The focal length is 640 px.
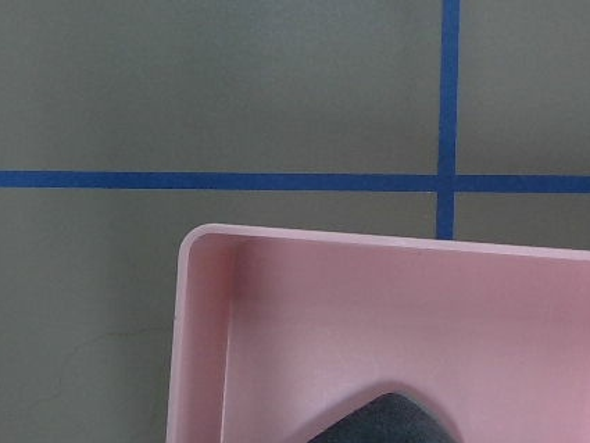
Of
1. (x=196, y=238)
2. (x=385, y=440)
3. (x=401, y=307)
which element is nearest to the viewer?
(x=196, y=238)

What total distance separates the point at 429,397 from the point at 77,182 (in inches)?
9.80

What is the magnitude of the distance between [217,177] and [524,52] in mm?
194

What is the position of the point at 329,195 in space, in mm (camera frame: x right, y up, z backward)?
(21, 16, -383)

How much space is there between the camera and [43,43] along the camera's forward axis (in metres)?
0.387

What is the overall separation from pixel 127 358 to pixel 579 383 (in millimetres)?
270

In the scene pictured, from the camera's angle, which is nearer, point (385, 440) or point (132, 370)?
point (385, 440)

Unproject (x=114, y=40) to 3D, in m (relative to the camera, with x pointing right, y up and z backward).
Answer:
(-0.109, 0.109, -0.385)

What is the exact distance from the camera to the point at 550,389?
0.379m

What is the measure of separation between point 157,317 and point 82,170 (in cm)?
10.1

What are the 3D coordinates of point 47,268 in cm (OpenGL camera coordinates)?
(-15.2, -2.9, -39.3)

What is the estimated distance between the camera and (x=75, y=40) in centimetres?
38.6

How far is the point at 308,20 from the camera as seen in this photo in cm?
37.9

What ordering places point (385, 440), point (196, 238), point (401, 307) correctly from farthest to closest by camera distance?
point (401, 307) > point (385, 440) > point (196, 238)

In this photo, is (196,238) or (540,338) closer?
(196,238)

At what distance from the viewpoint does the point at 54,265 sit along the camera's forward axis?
0.392m

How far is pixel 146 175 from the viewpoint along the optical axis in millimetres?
387

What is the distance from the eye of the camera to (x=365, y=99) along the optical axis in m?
0.379

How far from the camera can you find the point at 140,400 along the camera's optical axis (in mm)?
393

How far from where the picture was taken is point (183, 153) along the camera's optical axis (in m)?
0.386

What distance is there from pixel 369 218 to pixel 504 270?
0.084 metres

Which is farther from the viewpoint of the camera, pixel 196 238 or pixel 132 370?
pixel 132 370

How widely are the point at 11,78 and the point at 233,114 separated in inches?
5.44
